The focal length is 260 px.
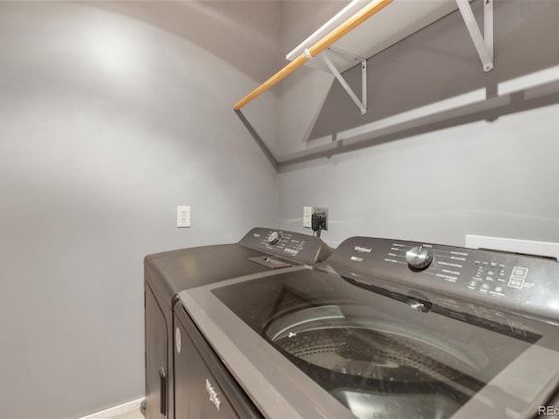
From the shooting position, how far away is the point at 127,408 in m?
1.44

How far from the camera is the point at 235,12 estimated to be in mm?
1734

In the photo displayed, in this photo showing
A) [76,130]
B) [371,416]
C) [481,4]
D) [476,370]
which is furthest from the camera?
[76,130]

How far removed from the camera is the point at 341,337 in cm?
55

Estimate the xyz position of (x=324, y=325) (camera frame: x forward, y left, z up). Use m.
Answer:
(0.61, -0.11, -0.27)

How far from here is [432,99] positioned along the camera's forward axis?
952 mm

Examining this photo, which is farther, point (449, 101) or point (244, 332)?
point (449, 101)

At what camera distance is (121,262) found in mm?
1442

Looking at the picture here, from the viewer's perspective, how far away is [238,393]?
0.39m

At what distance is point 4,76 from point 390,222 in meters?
1.83

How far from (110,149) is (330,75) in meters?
1.24

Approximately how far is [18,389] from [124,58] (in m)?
1.71

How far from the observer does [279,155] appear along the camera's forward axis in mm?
1900

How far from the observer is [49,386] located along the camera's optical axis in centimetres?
131

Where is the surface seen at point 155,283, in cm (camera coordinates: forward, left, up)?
(98, 46, -28)

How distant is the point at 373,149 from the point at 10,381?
1977 mm

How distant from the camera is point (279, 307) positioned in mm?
665

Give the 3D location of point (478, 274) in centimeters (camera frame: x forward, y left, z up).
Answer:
(60, -47, -15)

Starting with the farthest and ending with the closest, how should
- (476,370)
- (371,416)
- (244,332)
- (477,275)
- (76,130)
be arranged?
1. (76,130)
2. (477,275)
3. (244,332)
4. (476,370)
5. (371,416)

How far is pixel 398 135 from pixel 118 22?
60.9 inches

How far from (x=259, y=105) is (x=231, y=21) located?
0.55 metres

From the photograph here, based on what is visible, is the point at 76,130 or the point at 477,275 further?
the point at 76,130

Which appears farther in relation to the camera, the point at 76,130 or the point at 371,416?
the point at 76,130
